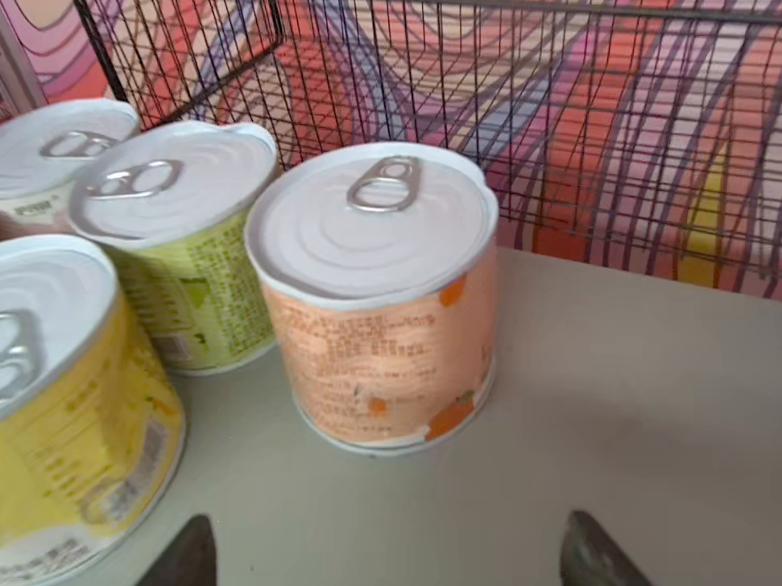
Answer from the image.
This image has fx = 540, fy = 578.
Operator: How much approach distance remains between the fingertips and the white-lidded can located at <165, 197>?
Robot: 11.2 cm
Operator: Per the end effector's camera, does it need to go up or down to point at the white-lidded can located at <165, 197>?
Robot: Up
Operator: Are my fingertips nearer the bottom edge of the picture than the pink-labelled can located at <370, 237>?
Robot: Yes
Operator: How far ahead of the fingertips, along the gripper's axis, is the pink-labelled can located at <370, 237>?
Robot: 7.7 cm
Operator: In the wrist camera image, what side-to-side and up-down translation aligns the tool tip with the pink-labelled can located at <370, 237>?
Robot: Left by 0.1 cm, then up by 1.6 cm
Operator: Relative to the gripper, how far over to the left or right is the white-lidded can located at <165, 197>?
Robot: Left by 7.1 cm
